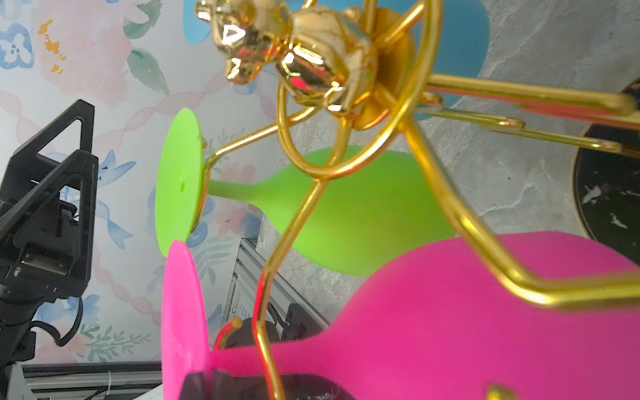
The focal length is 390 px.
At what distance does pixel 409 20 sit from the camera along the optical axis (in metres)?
0.109

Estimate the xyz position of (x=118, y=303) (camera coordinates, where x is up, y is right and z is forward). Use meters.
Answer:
(-0.184, -0.375, 0.666)

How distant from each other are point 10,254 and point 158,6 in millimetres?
499

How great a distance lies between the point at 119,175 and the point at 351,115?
0.591 metres

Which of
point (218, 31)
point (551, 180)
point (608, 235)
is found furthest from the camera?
point (551, 180)

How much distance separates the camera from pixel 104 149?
22.39 inches

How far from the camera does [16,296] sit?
0.239m

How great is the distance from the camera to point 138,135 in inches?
23.42

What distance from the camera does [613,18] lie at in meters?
0.351

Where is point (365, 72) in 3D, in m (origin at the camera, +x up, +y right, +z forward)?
(0.033, 0.011, 0.111)

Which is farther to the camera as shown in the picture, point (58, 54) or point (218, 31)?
point (58, 54)

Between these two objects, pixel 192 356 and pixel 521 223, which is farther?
pixel 521 223

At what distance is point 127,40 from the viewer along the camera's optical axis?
54.8cm

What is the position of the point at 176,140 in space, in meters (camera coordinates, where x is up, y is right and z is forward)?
(0.031, -0.081, 0.204)

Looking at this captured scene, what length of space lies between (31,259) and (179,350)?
157mm

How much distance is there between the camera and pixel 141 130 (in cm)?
59.7

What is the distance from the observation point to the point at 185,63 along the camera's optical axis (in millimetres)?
613

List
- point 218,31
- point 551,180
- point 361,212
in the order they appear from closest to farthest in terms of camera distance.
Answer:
point 218,31 < point 361,212 < point 551,180

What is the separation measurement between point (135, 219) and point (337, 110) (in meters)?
0.617

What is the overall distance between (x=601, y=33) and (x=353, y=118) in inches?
12.67

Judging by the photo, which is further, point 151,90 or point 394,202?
point 151,90

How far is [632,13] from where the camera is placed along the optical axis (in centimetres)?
34.2
